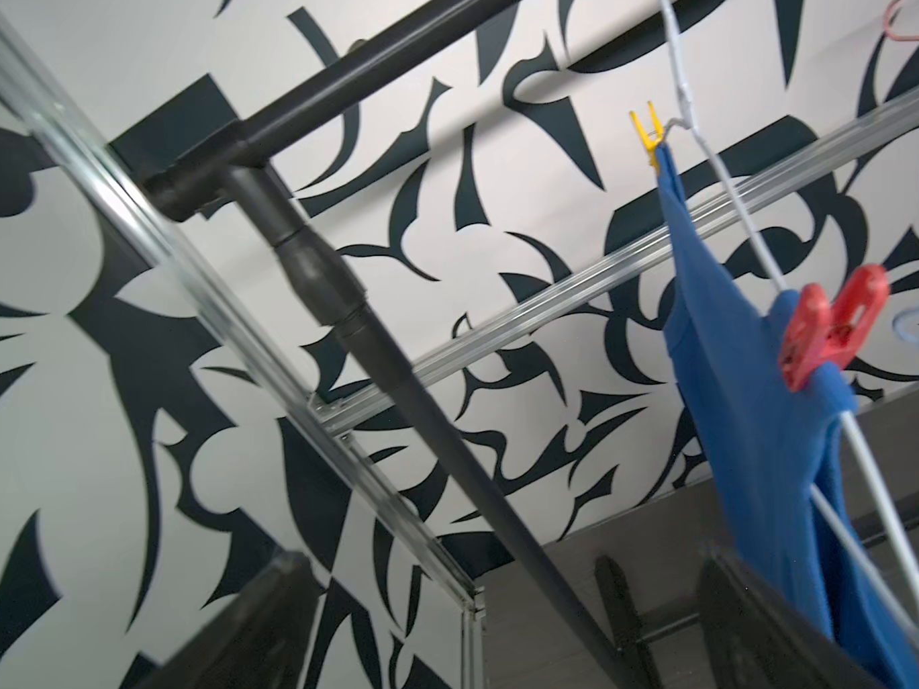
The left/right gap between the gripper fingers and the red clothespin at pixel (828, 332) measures 4 inches to the right.
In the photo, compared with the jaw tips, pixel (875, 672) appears lower.
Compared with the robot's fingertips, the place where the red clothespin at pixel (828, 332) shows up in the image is higher.
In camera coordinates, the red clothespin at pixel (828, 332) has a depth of 6 inches.
